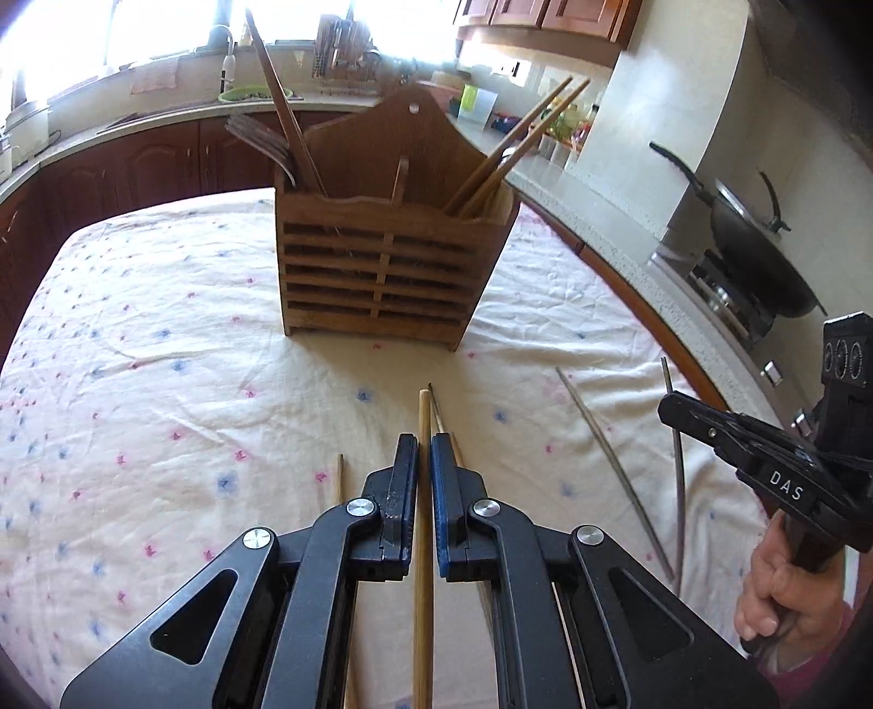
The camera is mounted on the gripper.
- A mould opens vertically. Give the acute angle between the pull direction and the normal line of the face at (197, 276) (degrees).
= 0
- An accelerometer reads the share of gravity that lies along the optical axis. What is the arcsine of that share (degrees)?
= 45
